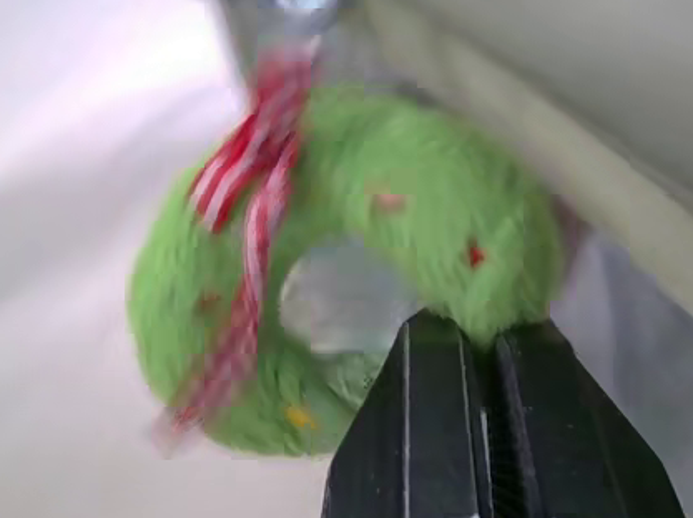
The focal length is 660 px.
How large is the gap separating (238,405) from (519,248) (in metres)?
0.049

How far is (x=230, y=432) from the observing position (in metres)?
0.103

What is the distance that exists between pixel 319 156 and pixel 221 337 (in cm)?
3.0

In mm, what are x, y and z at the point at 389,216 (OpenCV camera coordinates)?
(6, -6, 90)

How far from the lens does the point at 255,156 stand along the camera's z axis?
0.094 meters

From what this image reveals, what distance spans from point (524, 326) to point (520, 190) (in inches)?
0.70

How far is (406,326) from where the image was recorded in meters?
0.084

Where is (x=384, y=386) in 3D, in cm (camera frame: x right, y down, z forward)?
(0.4, 1.4, 7.3)

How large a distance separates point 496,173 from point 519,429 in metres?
0.035

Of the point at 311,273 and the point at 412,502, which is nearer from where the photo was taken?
the point at 412,502

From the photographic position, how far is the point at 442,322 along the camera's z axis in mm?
83

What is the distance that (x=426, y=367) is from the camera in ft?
0.243

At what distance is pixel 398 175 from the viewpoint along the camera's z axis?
9.1cm

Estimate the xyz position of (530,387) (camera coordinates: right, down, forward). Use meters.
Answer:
(0.020, 0.014, 0.070)

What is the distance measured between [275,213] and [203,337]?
2.1 centimetres

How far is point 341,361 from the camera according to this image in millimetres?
103

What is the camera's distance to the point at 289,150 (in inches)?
3.78

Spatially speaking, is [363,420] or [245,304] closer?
[363,420]

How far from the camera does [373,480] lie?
6.2 cm
